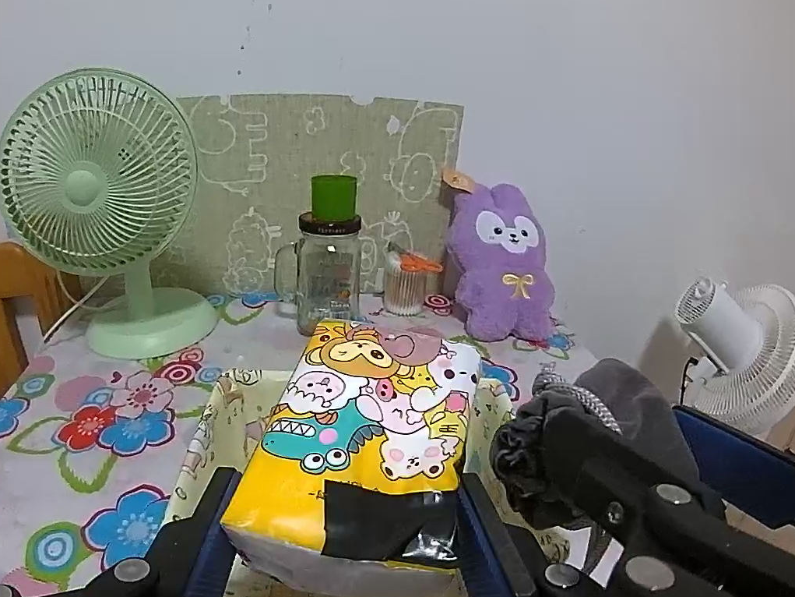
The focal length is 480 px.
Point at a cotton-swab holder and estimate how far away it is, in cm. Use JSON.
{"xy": [405, 282], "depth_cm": 61.2}
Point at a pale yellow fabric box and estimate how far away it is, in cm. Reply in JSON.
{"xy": [198, 457], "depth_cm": 25.1}
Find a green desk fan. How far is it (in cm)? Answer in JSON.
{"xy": [103, 199], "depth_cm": 38.7}
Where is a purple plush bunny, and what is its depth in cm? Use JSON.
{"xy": [502, 263], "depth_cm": 56.8}
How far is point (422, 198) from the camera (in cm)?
64.4
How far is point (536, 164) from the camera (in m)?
0.625
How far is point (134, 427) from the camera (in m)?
0.415
